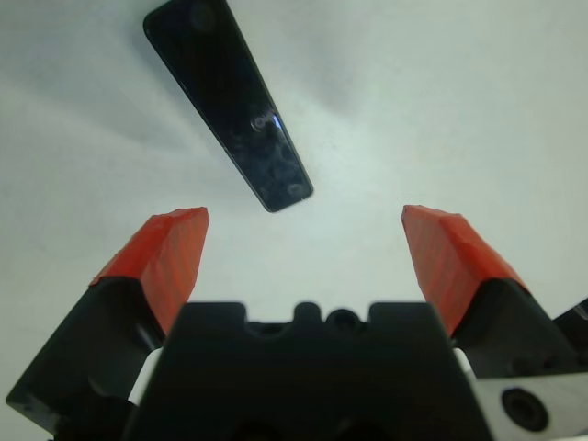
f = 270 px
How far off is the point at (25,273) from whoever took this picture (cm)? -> 16.8 centimeters
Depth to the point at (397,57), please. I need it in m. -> 0.116 meters
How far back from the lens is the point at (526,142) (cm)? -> 15.6 centimeters
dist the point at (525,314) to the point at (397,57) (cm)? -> 10.9 centimeters
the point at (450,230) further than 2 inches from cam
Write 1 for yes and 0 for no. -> 1
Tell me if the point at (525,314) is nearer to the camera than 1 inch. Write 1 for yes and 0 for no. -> 0
